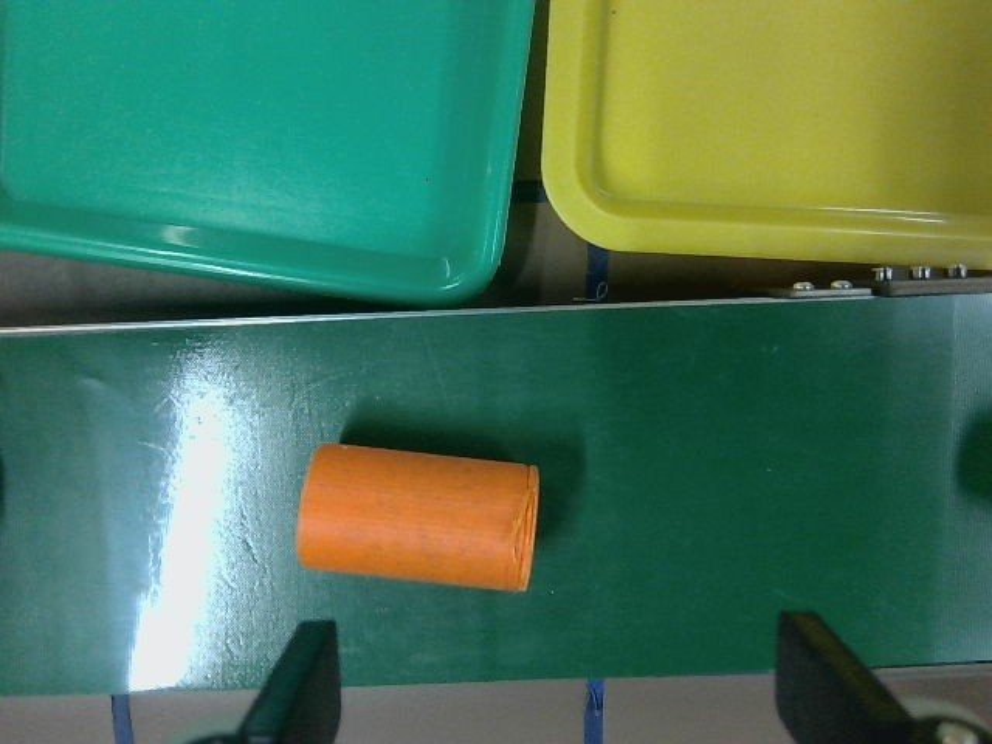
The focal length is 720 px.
Question: Sideways distance, fingertips to the orange plastic cylinder?
[A] 0.052 m right [B] 0.052 m left
Answer: B

Question: Tool tip moves 0.04 m along its heading. Still short of the orange plastic cylinder afterwards?
[A] No [B] Yes
Answer: B

